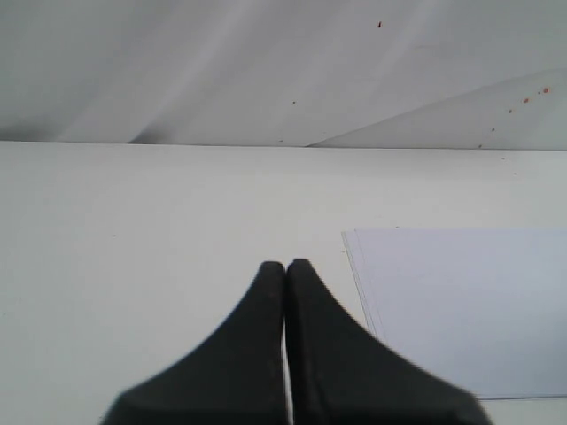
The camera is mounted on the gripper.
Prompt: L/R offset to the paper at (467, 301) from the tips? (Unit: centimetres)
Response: right by 17.1

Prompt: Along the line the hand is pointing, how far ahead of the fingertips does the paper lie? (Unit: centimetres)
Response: 24.7

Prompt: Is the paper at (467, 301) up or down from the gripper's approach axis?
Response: down

